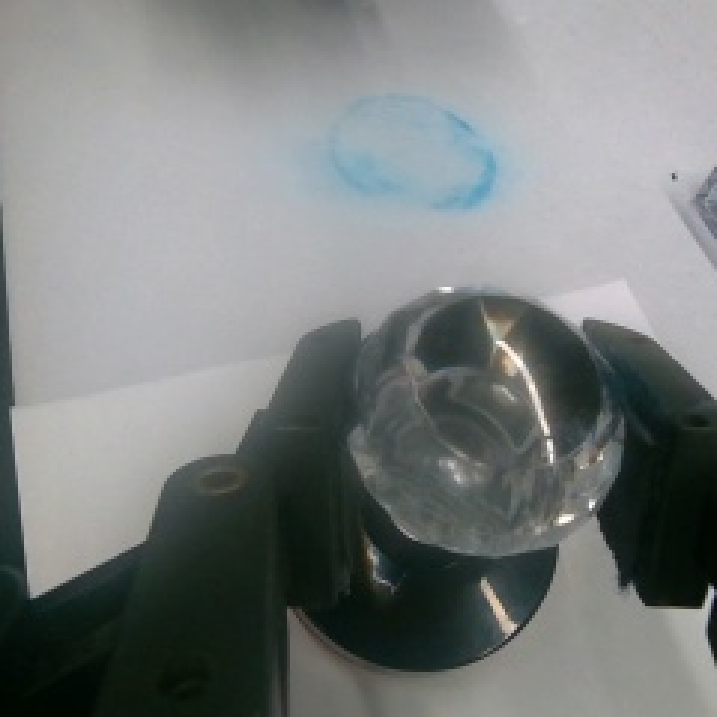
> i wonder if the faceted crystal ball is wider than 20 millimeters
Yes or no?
Yes
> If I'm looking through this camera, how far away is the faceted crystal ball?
81 millimeters from the camera.
